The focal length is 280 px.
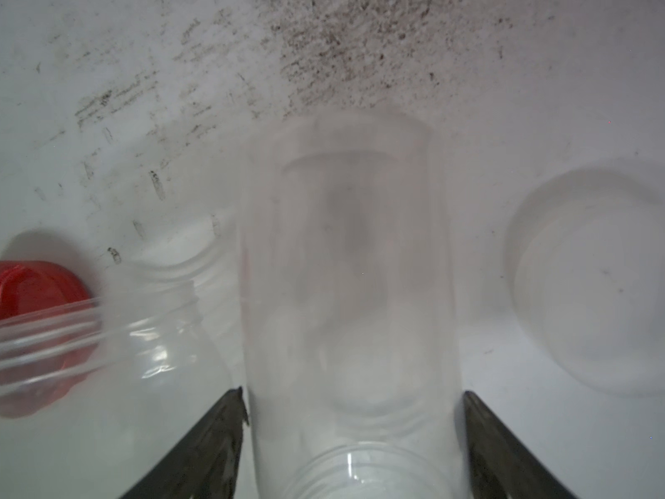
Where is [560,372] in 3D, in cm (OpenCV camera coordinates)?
(9.6, 4.8, 11.2)

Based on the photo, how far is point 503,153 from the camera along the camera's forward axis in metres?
0.11

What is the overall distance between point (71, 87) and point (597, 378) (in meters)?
0.26

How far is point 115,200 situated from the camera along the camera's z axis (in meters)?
0.14

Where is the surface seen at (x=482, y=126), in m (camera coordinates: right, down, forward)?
(0.062, -0.047, 0.110)

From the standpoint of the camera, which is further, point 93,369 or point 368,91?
point 93,369

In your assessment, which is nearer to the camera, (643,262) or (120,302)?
(643,262)

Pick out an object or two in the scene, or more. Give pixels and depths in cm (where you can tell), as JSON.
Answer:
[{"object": "empty clear jar", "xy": [350, 268]}, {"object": "red lid", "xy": [20, 290], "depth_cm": 14.2}]

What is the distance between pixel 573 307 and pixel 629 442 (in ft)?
0.19

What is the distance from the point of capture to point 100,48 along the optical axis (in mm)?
135

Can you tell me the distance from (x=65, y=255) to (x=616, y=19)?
0.846 feet

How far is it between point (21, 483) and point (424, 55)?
11.03 inches

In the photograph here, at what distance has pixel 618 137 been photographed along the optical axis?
10.2cm

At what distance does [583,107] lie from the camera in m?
0.10

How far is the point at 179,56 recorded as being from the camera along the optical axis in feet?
0.42

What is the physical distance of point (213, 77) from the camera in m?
0.13

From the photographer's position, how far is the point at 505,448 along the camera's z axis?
65 mm
